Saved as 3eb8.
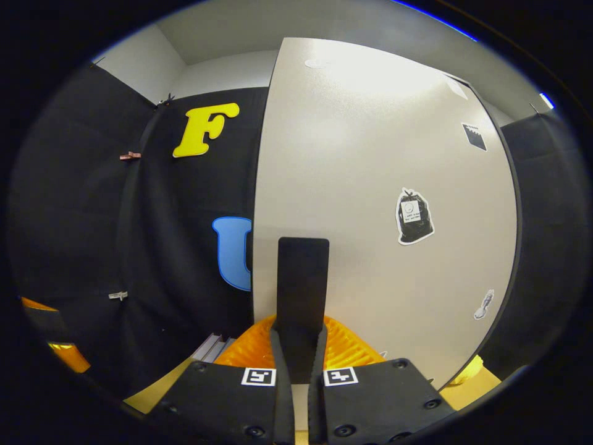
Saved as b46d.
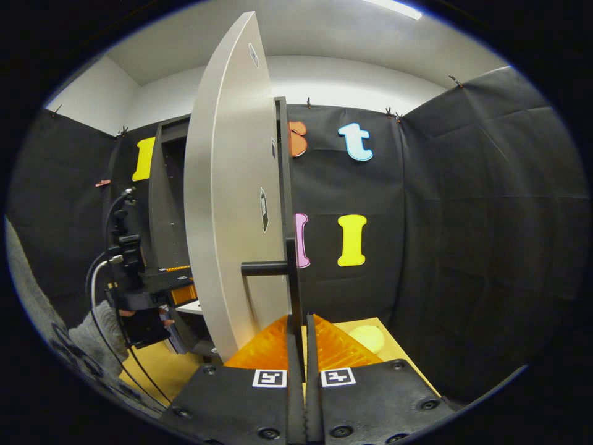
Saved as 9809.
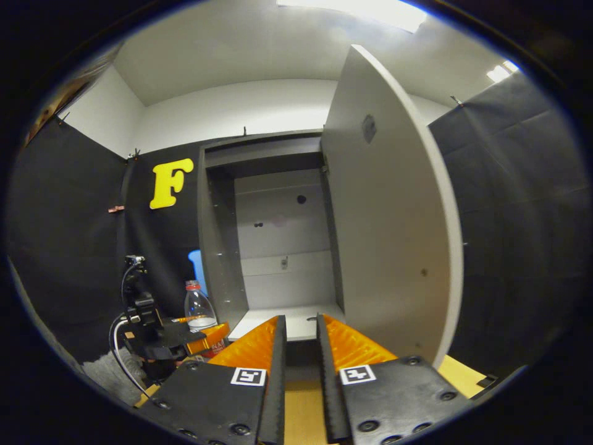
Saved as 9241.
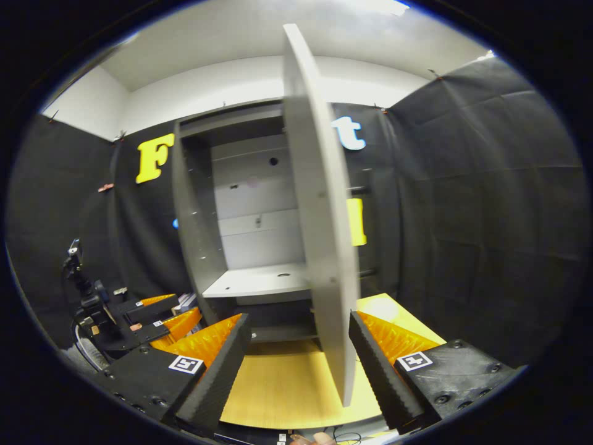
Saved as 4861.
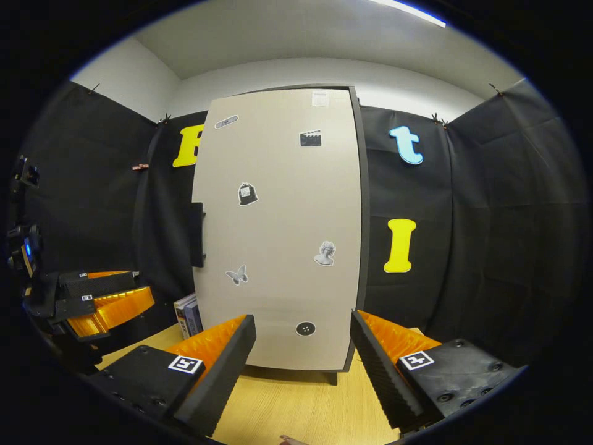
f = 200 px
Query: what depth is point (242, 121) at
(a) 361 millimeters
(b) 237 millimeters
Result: (a) 361 millimeters
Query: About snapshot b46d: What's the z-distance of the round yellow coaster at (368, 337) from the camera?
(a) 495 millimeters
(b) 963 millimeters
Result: (a) 495 millimeters
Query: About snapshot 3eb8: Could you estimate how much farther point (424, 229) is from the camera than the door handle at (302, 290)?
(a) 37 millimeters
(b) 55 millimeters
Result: (a) 37 millimeters
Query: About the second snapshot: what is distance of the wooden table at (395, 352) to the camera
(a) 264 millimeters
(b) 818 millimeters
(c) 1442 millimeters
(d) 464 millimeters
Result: (d) 464 millimeters
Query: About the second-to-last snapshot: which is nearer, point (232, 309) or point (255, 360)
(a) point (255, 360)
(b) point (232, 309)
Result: (a) point (255, 360)
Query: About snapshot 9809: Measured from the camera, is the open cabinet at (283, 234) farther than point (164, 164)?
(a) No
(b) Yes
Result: (a) No
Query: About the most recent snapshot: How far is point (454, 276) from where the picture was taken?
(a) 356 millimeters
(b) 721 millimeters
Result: (b) 721 millimeters
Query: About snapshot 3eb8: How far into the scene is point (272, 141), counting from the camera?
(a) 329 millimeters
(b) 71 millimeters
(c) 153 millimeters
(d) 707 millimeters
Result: (c) 153 millimeters
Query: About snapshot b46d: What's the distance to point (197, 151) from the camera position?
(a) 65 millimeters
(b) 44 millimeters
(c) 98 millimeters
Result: (c) 98 millimeters
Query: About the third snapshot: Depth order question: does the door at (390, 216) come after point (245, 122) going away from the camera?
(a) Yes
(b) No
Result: (b) No
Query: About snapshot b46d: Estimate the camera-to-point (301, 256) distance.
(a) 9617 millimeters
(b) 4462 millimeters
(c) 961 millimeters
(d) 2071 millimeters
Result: (c) 961 millimeters
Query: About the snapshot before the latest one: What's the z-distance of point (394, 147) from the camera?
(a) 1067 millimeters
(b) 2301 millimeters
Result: (a) 1067 millimeters
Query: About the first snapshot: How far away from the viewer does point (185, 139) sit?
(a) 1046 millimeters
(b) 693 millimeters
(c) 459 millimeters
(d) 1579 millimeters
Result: (b) 693 millimeters
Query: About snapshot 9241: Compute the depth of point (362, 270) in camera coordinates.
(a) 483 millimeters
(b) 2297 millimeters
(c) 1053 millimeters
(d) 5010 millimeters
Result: (c) 1053 millimeters
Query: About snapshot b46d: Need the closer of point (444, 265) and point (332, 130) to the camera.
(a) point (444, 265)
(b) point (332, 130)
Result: (a) point (444, 265)
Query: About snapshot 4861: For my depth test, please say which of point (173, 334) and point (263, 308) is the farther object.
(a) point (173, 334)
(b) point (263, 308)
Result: (a) point (173, 334)
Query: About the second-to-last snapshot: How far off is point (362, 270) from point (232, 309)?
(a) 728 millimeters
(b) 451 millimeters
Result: (a) 728 millimeters
